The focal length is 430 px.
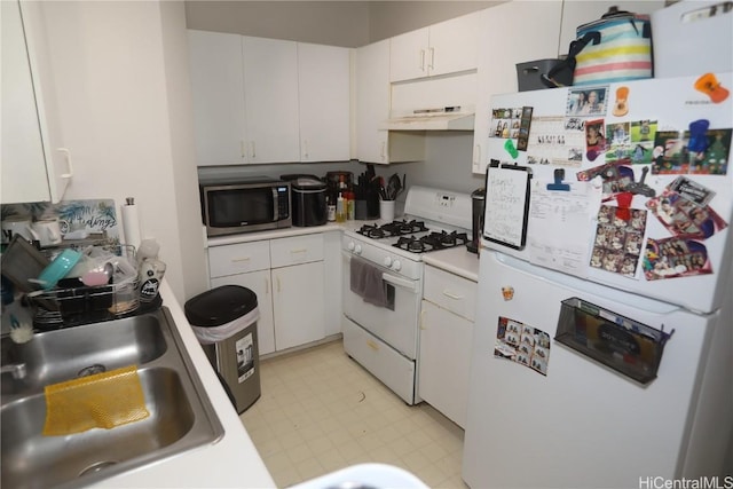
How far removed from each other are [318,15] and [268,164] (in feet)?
4.10

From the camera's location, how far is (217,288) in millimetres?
2604

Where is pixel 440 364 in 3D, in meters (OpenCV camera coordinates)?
(0.40, 0.65, 2.35)

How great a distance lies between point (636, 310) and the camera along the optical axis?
123 centimetres

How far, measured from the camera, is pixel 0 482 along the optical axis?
1036mm

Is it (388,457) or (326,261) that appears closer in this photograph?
(388,457)

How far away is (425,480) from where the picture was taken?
2.08 meters

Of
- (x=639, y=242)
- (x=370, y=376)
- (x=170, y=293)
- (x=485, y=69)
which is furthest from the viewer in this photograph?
(x=370, y=376)

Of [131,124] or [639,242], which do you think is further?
[131,124]

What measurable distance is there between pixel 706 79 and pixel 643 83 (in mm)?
142

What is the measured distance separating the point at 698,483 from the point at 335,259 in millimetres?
2283

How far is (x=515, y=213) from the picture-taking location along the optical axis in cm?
155

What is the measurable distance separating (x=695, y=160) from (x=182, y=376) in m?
1.49

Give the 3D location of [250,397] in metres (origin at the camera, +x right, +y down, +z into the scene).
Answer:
(-0.70, 0.93, 2.61)

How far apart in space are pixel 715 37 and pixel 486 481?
177 cm

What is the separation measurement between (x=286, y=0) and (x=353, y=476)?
3370 mm

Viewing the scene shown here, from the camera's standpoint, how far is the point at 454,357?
2.25 metres

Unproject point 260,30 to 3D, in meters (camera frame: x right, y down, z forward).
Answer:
(-0.77, -1.56, 3.15)

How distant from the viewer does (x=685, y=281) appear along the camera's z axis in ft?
3.70

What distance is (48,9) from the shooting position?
5.49ft

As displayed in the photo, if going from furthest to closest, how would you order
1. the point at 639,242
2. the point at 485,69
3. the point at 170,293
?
the point at 485,69
the point at 170,293
the point at 639,242

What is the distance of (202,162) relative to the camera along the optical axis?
9.05 feet
